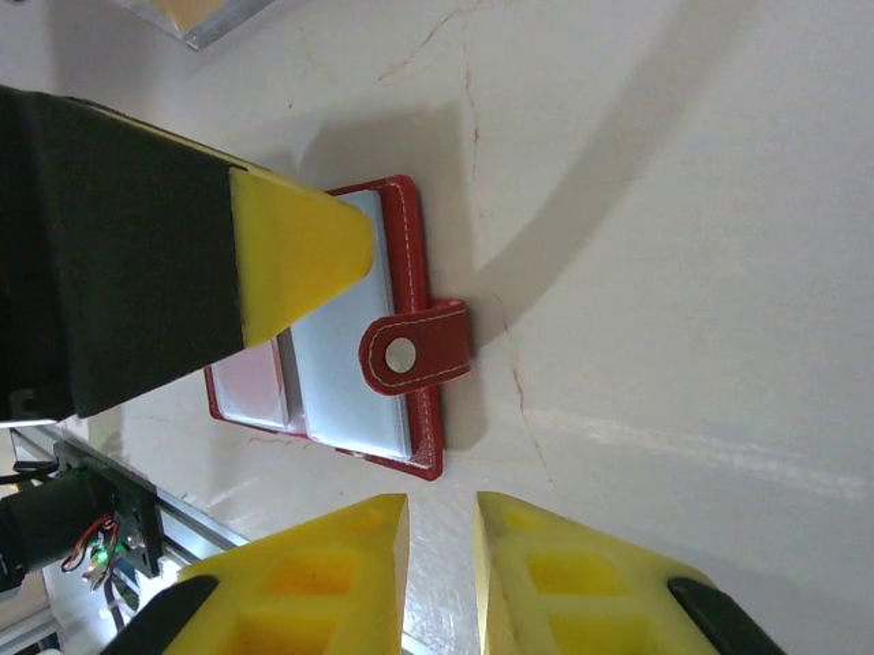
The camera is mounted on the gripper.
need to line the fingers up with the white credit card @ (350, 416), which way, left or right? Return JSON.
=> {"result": "left"}
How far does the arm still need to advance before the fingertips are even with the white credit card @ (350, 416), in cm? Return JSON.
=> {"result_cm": 9.7}
